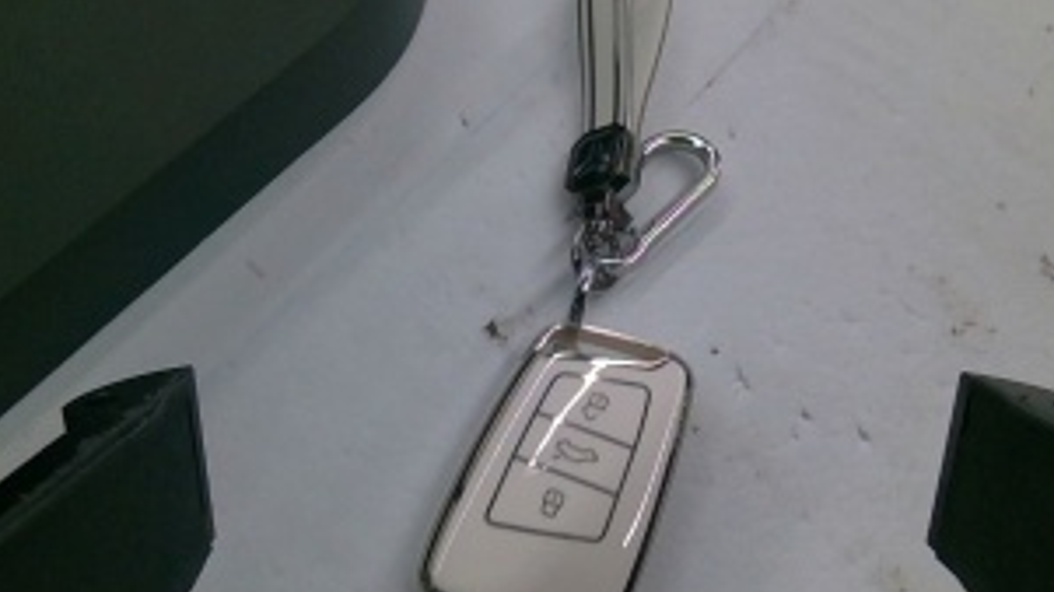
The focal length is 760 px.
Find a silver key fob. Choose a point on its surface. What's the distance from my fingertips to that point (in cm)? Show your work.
Where the fingertips would meet: pixel (559, 408), depth ≈ 11.4 cm
Silver key fob: pixel (541, 534), depth ≈ 14.6 cm
Ahead = object depth - fingertip depth = 14.6 - 11.4 = 3.2 cm
Right of the fingertips ≈ -0.1 cm
Down from the fingertips ≈ 2.6 cm
Straight-line distance = sqrt(ahead^2 + right^2 + down^2) = sqrt(3.2^2 + (-0.1)^2 + 2.6^2) = 4.1 cm
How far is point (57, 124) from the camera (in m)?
0.183
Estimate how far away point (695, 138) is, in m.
0.197
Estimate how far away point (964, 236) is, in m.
0.195
